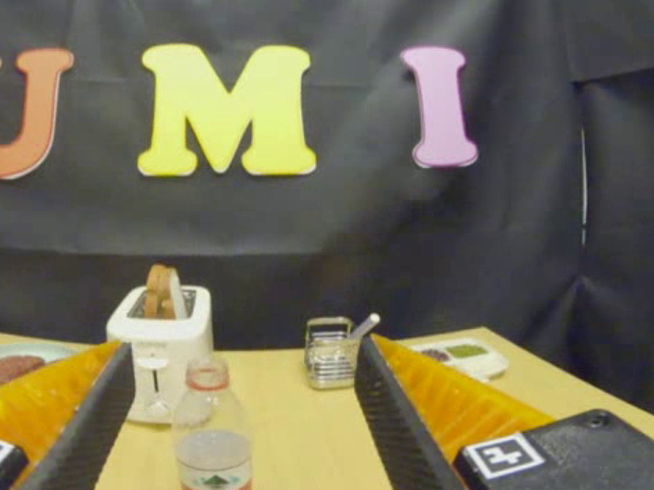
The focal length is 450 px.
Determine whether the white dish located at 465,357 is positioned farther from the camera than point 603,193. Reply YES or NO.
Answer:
NO
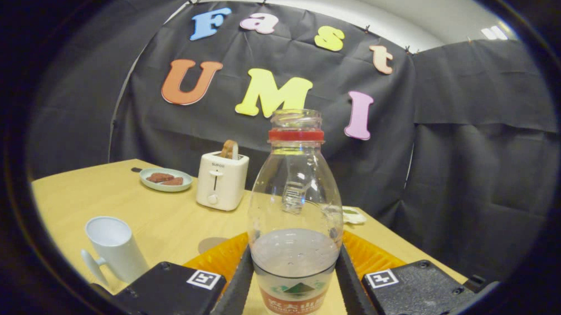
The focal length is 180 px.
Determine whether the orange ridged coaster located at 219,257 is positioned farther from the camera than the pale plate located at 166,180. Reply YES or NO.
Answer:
NO
